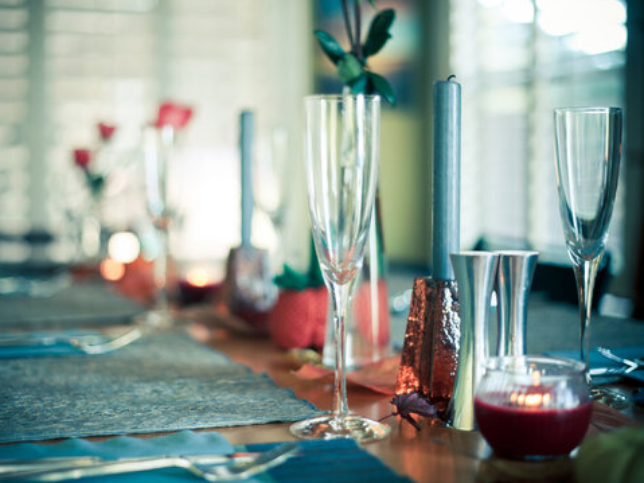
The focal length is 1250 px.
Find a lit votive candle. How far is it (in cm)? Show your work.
Pixel: (533, 406)
Edges: (475, 404), (590, 408)
Size in pixels = sqrt((590 - 475)**2 + (408 - 404)**2) = 115 px
Real size ~ 7.2 cm
Depth = focal length * real size / size in pixels = 1250 * 7.2 / 115 = 78.3 cm
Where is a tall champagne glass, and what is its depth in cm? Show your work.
Pixel: (342, 229)
Edges: (339, 436), (344, 94)
Size in pixels = sqrt((344 - 339)**2 + (436 - 94)**2) = 342 px
Real size ~ 23.2 cm
Depth = focal length * real size / size in pixels = 1250 * 23.2 / 342 = 84.8 cm
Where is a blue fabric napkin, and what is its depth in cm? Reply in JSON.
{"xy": [19, 349], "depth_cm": 119.1}
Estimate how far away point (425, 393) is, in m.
0.91
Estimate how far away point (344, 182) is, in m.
0.85
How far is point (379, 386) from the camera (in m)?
0.99
